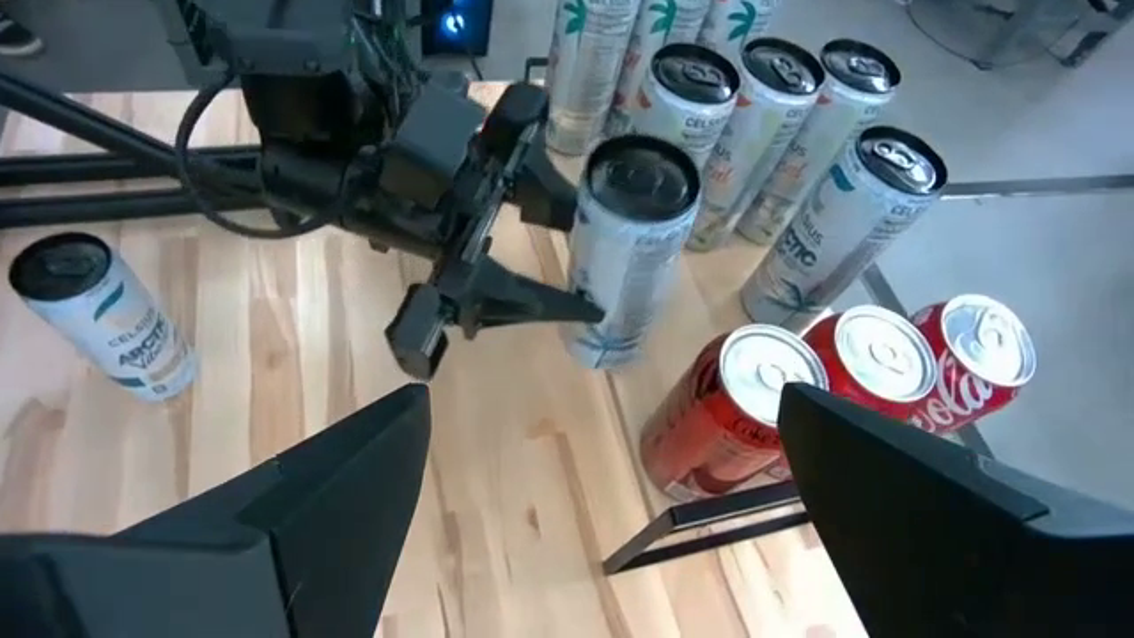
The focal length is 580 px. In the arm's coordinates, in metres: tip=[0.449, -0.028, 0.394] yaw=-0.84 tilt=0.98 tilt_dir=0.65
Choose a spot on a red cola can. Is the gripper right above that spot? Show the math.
Red cola can: pixel (711, 435)
Going straight down, the gripper lands: below the image
Offset right in the image ~ 0.081 m
Offset up in the image ~ 0.067 m
Image right, in the arm's axes = (cos(yaw), sin(yaw)) = (cos(-0.84), sin(-0.84)) = (0.667, -0.745)
Image up, in the arm's axes = (-sin(yaw), cos(yaw)) = (0.745, 0.667)
Move = offset right * image right + offset up * image up = 0.081 * (0.667, -0.745) + 0.067 * (0.745, 0.667) = (0.104, -0.016) m
New position = tip + move = (0.449, -0.028) + (0.104, -0.016) = (0.553, -0.044) m
Length of the move = sqrt(0.104**2 + (-0.016)**2) = 0.105 m
Lined up (within 0.02 m)? 0.105 >= 0.02, so no
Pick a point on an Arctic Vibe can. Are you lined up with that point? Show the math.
Arctic Vibe can: pixel (876, 194)
Going straight down, the gripper lands: below the image
Offset right in the image ~ 0.174 m
Offset up in the image ~ 0.188 m
Image right, in the arm's axes = (cos(yaw), sin(yaw)) = (cos(-0.84), sin(-0.84)) = (0.667, -0.745)
Image up, in the arm's axes = (-sin(yaw), cos(yaw)) = (0.745, 0.667)
Move = offset right * image right + offset up * image up = 0.174 * (0.667, -0.745) + 0.188 * (0.745, 0.667) = (0.256, -0.004) m
New position = tip + move = (0.449, -0.028) + (0.256, -0.004) = (0.705, -0.032) m
Length of the move = sqrt(0.256**2 + (-0.004)**2) = 0.256 m
Lined up (within 0.02 m)? 0.256 >= 0.02, so no
